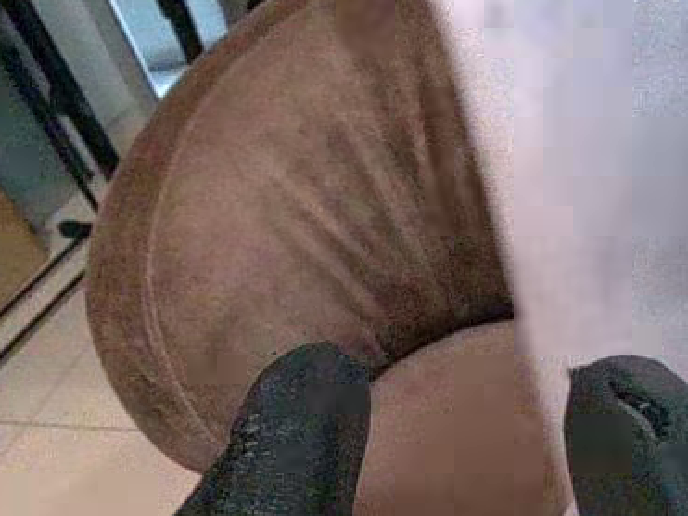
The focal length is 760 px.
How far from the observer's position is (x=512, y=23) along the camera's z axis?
1.010 feet

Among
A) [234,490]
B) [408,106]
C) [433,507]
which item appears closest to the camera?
[234,490]

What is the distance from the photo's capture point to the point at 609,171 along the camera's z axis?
30.1 centimetres

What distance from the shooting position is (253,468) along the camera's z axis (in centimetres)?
6.7

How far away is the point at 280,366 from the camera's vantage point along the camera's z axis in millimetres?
93

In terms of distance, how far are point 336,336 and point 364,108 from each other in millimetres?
212

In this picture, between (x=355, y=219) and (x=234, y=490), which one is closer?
(x=234, y=490)

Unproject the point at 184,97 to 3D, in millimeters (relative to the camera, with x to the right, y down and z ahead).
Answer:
(-142, -142, 700)

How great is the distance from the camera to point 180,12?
1032mm

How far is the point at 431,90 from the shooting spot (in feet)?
2.27

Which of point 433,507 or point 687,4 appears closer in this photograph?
point 687,4

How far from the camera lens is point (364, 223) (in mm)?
706

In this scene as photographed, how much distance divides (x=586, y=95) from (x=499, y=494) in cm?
36.1

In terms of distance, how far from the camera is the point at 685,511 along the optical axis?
6.2 centimetres

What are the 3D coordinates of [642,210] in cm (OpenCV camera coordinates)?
(12.1, -1.9, 29.8)

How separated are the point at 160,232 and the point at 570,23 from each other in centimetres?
42.5

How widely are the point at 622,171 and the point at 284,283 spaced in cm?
41.6

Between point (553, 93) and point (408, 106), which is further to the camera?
point (408, 106)

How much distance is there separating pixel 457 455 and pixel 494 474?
0.138ft

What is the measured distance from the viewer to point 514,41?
309 mm

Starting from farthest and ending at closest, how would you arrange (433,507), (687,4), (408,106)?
(408,106), (433,507), (687,4)

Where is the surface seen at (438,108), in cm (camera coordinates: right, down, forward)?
(8.7, -13.5, 69.1)

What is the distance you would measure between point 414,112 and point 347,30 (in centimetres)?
9.6
